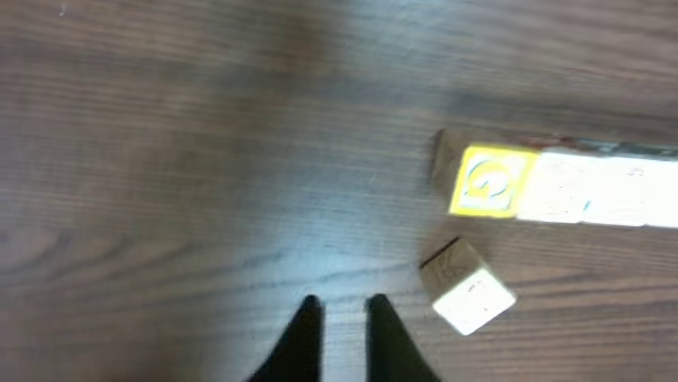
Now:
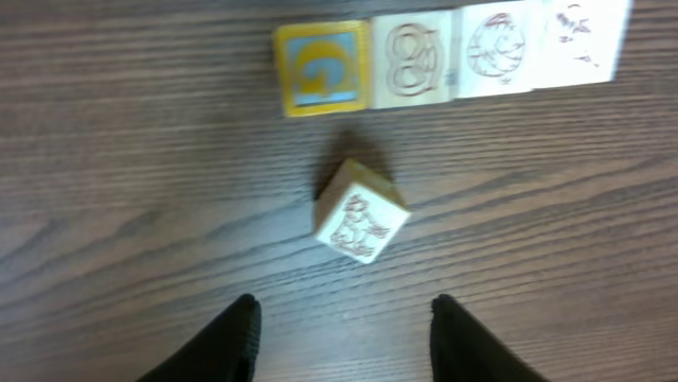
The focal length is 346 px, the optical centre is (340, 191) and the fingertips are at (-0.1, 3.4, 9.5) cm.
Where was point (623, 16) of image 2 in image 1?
out of view
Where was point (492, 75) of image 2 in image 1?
[616, 210]
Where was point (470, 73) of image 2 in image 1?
[600, 206]
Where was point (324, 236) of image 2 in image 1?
[439, 304]
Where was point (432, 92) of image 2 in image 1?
[566, 214]
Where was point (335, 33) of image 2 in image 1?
[510, 158]
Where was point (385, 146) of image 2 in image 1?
[493, 235]
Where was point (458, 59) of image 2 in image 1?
[594, 194]
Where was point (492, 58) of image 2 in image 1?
[620, 198]
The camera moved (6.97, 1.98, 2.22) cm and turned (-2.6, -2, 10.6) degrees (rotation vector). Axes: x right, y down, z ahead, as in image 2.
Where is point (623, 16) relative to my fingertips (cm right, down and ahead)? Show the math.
Same point in image 1: out of view, so can't triangulate
Depth ≈ 11.5 cm
Right of the camera = (x − centre x) × depth ÷ focal length = (623 − 340) × 11.5 ÷ 346 = 9.4 cm
Down from the camera = (y − centre y) × depth ÷ focal length = (16 − 191) × 11.5 ÷ 346 = -5.8 cm
From the fingertips = (right, down, depth) − fingertips = (9.4, -5.8, 11.5) − (-0.1, 3.4, 9.5) = (9.5, -9.2, 2.0) cm
If I closed now, would that point be between the fingertips? no
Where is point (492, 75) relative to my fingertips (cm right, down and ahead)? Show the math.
Same point in image 1: (616, 210)
Lens distortion: small
Corrected for the turn = (616, 210) rotated by (2.6, 2, -10.6) degrees = (634, 141)
Shift in x = 634 − 492 = 142 px
Pixels from centre = 634 − 340 = 294 px
Depth = (focal length × move right − pixels from centre × move ahead) ÷ shift = (346 × 6.97 − 294 × 2.22) ÷ 142 = (2411.62 − 652.68) ÷ 142 = 1758.94 ÷ 142 = 12.4 cm
Right of the camera = (x − centre x) × depth ÷ focal length = (492 − 340) × 12.4 ÷ 346 = 5.4 cm
Down from the camera = (y − centre y) × depth ÷ focal length = (75 − 191) × 12.4 ÷ 346 = -4.2 cm
From the fingertips = (right, down, depth) − fingertips = (5.4, -4.2, 12.4) − (-0.1, 3.4, 9.5) = (5.5, -7.6, 2.9) cm
If I closed now, would that point be between the fingertips? no
